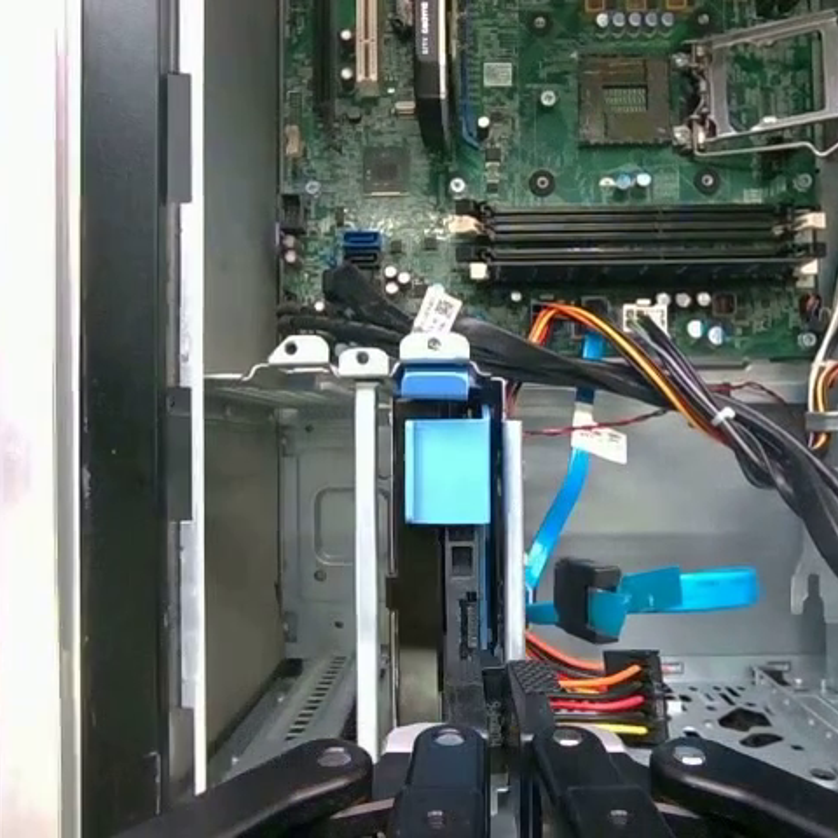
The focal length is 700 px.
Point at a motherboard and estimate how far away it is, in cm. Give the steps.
Position in the image: (487, 149)
Edge pixels: (281, 182), (817, 182)
Span in the image = 817 - 281 = 536 px
Physical span ~ 24.4 cm
Distance from the camera = focal length * physical span / span in the image = 700 * 24.4 / 536 = 31.9 cm
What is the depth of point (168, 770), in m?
0.160
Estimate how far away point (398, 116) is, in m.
0.317
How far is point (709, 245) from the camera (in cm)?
30.8
